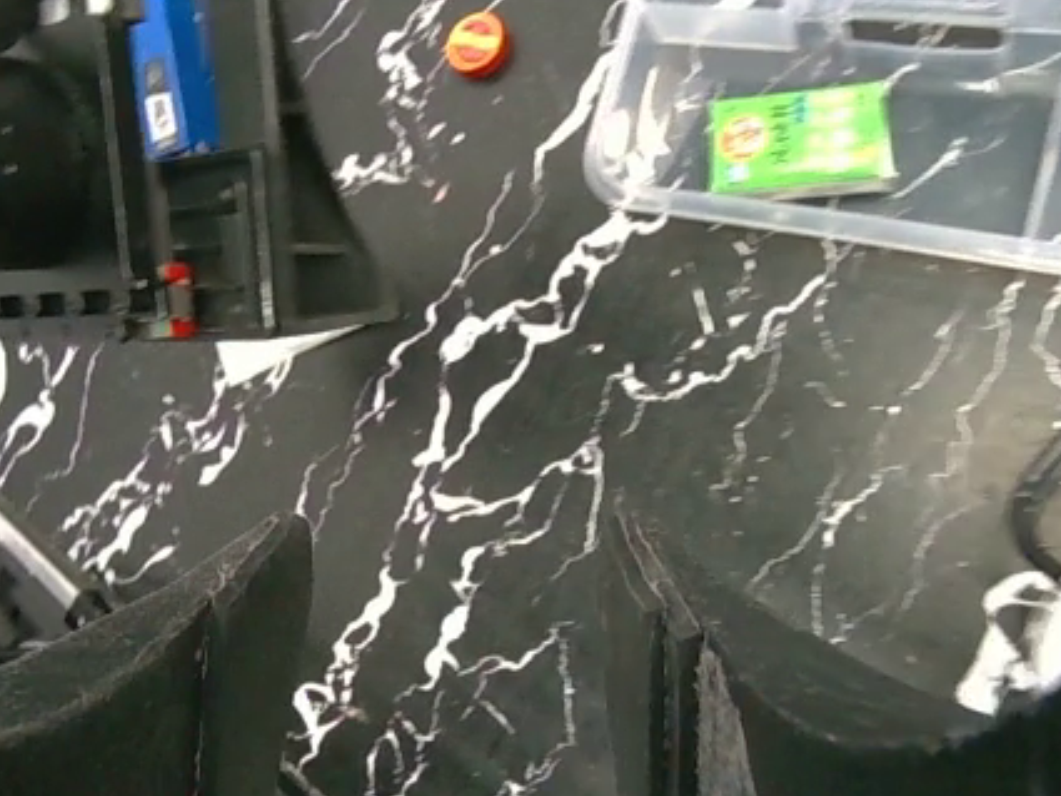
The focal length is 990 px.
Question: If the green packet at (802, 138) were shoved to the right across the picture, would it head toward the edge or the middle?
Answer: the edge

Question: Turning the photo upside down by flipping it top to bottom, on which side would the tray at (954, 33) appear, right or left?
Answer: right

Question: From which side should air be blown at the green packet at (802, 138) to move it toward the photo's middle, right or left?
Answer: right

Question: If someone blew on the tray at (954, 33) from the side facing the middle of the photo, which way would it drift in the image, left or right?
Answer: right

